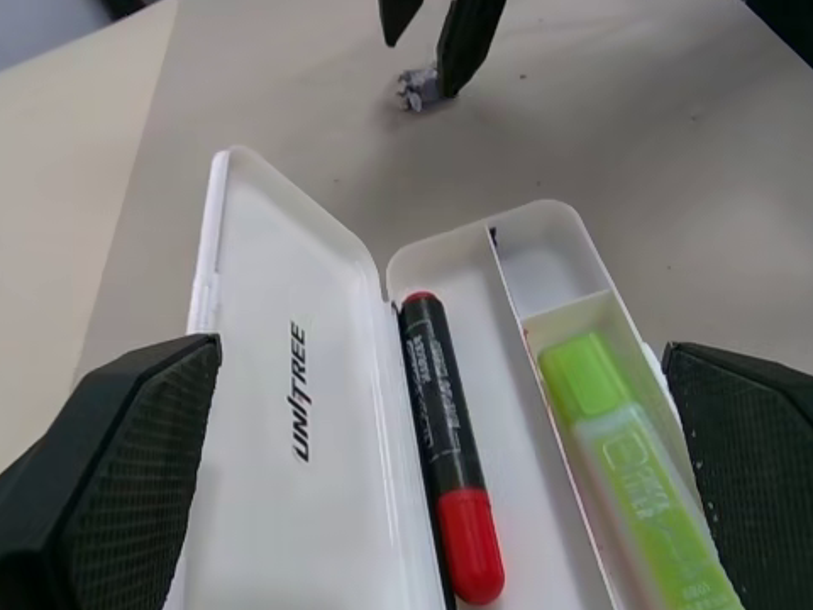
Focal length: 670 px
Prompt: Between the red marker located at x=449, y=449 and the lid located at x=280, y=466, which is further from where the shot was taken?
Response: the red marker

